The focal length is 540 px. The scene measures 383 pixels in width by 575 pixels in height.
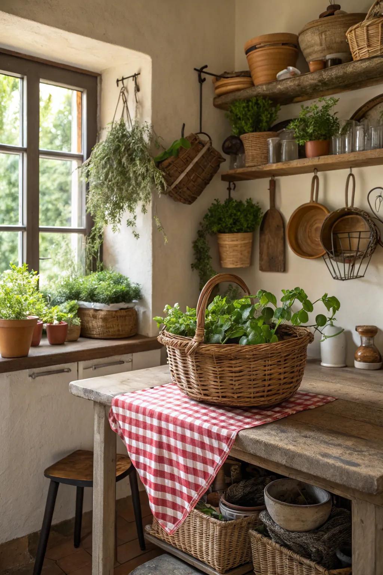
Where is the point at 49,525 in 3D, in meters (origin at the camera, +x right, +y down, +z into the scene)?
(-0.58, 0.97, 2.21)

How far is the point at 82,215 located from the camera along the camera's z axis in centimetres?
308

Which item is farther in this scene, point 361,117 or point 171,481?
point 361,117

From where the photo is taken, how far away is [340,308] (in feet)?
8.86

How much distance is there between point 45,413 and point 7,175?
121 centimetres

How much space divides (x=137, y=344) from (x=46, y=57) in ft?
5.12

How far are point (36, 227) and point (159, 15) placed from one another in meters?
1.27

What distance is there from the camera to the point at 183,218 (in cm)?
298

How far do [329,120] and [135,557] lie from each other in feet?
7.10

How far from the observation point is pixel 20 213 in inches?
111

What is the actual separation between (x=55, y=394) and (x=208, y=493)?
0.82m

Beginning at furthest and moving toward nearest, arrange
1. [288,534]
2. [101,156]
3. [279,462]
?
[101,156]
[288,534]
[279,462]

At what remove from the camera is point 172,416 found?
1.59 m

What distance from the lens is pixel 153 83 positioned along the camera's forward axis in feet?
9.14

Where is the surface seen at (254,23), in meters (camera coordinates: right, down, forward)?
(0.36, -1.49, 3.06)

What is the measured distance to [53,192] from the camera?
295cm

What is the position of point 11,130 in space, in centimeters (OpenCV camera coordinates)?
(-92, -80, 276)

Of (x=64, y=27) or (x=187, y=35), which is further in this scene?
(x=187, y=35)

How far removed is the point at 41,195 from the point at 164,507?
1.86m

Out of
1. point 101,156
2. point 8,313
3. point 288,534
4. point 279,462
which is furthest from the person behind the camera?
point 101,156

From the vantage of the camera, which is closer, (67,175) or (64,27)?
(64,27)

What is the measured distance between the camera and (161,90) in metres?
2.82

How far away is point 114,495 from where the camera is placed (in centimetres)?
201
